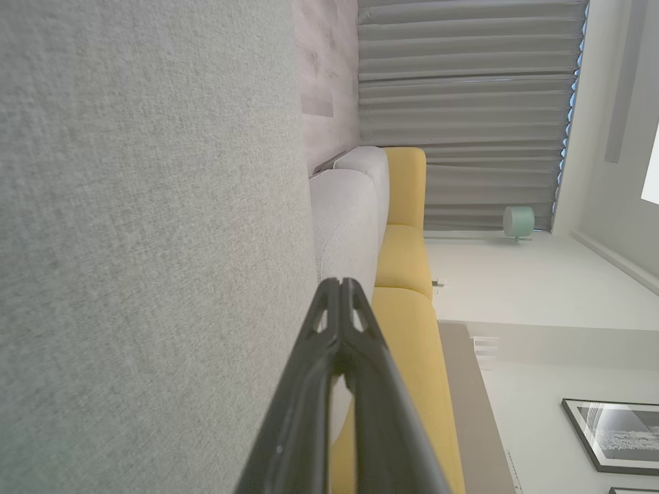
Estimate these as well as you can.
Of point 322,42 and point 513,84, the one with the larger depth is point 513,84.
The camera sees point 218,101 at a depth of 0.21 metres.
For point 8,452 versus point 463,252, the deeper object is point 463,252.
Point 218,101 and point 513,84 sit about 3.82 metres from each other.
